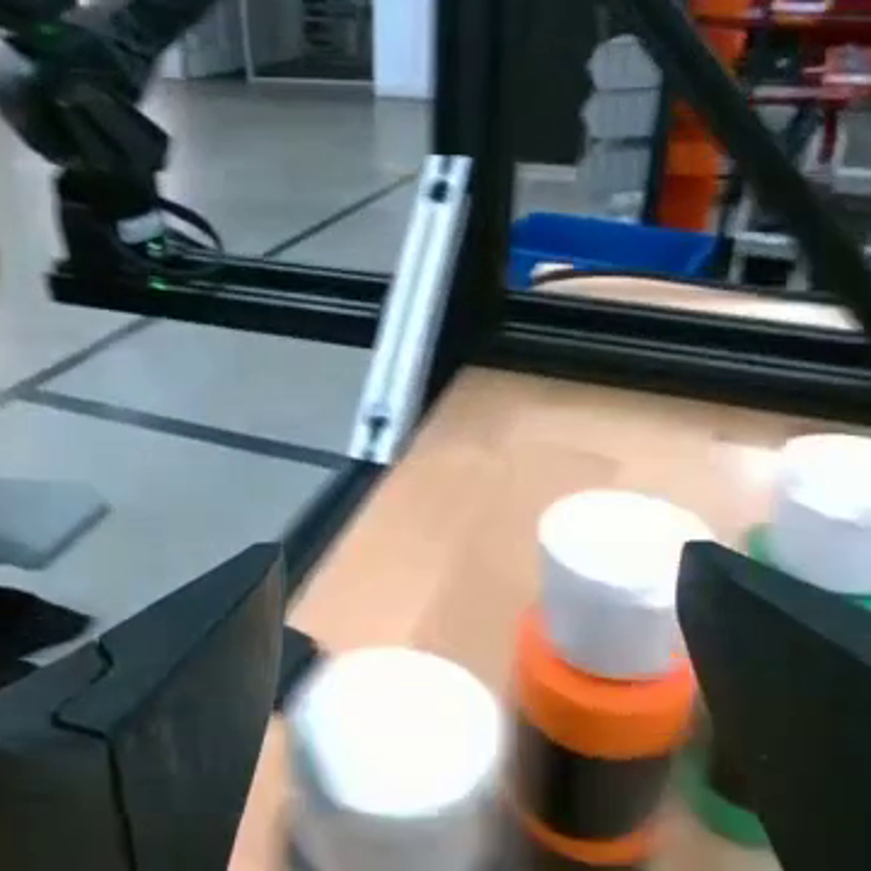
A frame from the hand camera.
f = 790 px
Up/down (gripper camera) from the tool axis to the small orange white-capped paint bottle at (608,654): down
